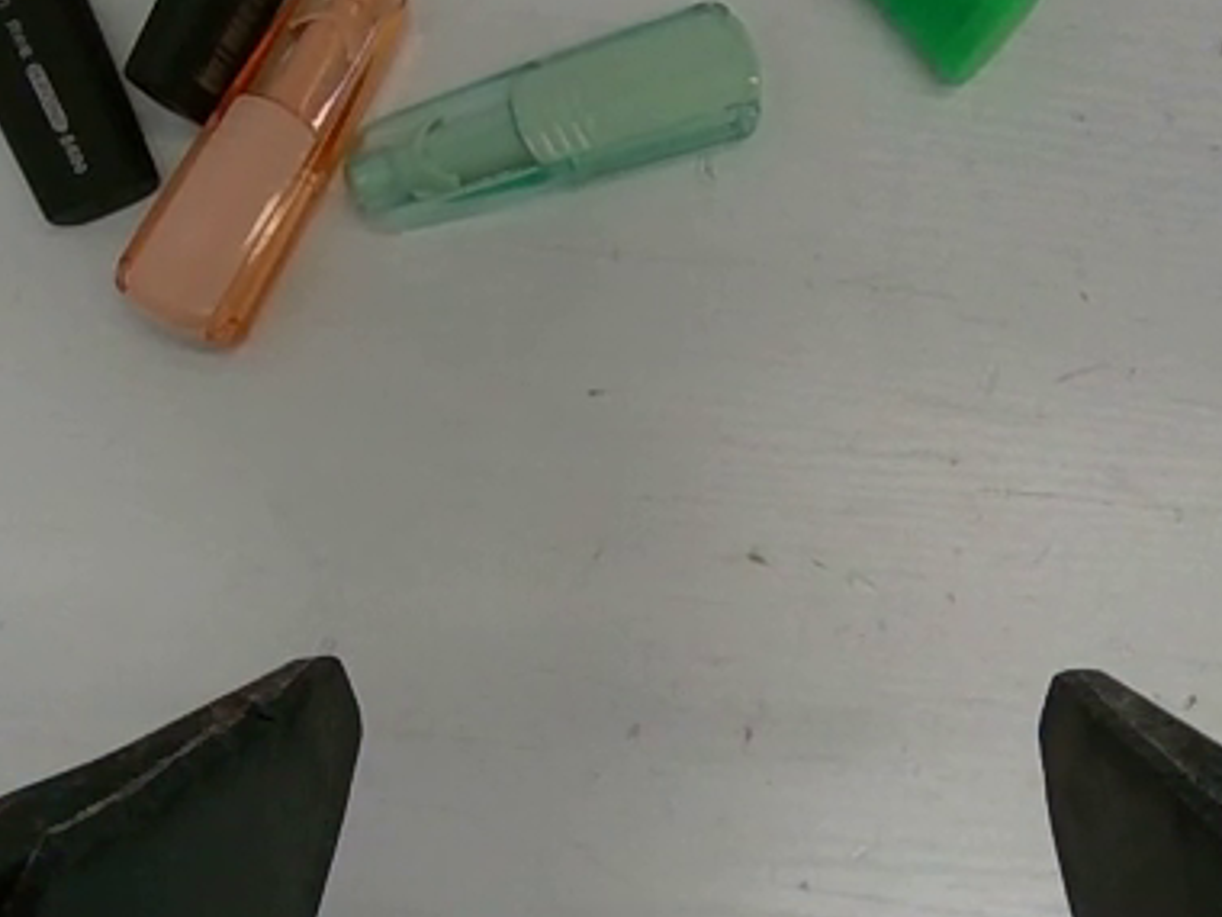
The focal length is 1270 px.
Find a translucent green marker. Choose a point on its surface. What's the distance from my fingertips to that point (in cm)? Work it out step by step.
Where the fingertips would meet: pixel (692, 695), depth ≈ 14.9 cm
Translucent green marker: pixel (657, 91), depth ≈ 24.9 cm
Ahead = object depth − fingertip depth = 24.9 − 14.9 = 10.0 cm
Right of the fingertips ≈ -1.1 cm
Down from the fingertips ≈ -10.8 cm
Distance = √(ahead² + right² + down²) = √(10.0² + (-1.1)² + (-10.8)²) = 14.8 cm
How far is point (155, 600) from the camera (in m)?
0.26
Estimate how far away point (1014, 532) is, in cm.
26.0
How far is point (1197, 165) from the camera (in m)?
0.26
